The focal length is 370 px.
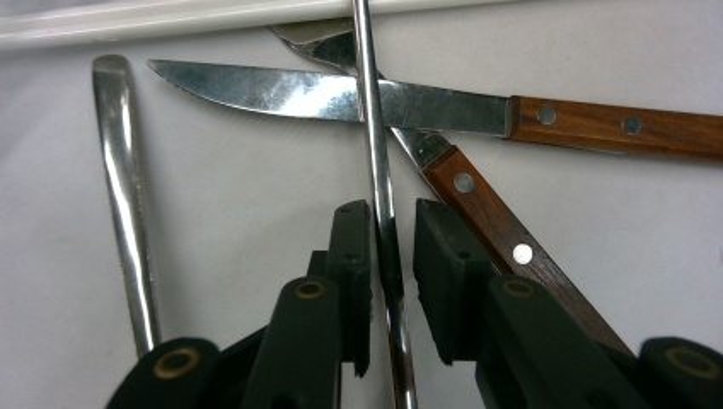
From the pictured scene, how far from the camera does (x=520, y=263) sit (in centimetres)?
10.6

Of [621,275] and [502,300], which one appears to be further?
[621,275]

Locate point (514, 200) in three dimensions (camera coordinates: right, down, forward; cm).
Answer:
(4.9, -0.2, 11.8)

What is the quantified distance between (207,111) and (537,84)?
0.352 feet

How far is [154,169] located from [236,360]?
7.4 centimetres

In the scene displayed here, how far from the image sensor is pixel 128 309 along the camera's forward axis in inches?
3.92

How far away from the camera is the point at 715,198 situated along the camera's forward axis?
12.3 cm

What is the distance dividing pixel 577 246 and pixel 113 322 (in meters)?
0.143

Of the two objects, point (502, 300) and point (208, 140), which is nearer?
point (502, 300)

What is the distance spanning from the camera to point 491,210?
10.7 centimetres

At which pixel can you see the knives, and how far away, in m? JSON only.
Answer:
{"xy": [341, 94], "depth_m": 0.111}

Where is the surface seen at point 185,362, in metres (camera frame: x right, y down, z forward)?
(-0.027, 0.024, 0.055)

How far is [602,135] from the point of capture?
111 mm

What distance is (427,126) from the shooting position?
0.111 meters

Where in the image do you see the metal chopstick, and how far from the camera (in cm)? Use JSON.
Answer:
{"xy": [381, 195], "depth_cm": 9.3}

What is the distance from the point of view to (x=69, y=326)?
0.344ft

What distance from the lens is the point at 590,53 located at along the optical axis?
12.5 centimetres

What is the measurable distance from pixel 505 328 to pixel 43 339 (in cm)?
12.3

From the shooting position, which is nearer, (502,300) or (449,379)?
(502,300)
